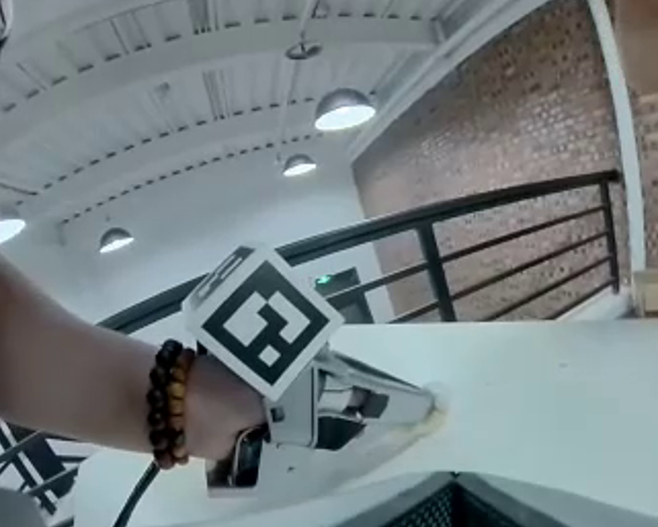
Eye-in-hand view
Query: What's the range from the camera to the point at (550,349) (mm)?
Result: I'd say 278 millimeters.
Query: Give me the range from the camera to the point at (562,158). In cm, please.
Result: 191.7 centimeters or so.
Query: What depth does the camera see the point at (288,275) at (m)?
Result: The point at (288,275) sits about 0.196 meters away.
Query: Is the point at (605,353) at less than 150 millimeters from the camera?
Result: No.
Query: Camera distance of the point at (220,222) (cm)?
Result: Looks like 585.1 centimeters.
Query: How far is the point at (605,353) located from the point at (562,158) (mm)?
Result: 2423 millimeters
